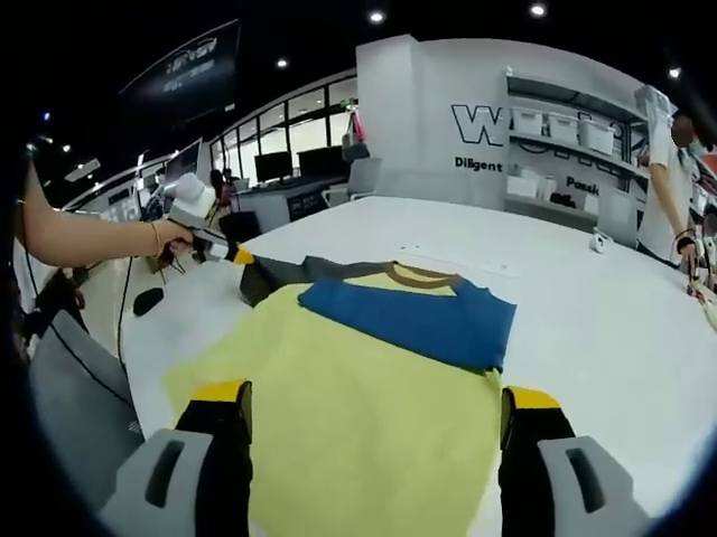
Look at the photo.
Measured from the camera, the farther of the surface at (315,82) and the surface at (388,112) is the surface at (315,82).
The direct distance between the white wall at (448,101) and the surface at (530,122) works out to 1.04 metres.
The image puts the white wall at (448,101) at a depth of 1.94 metres.
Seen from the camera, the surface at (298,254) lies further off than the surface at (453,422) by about 0.36 metres.
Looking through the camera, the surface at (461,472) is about 0.13 metres away.
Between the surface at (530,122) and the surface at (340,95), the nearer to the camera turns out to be the surface at (530,122).
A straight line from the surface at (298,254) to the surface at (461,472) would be 0.52 metres long.
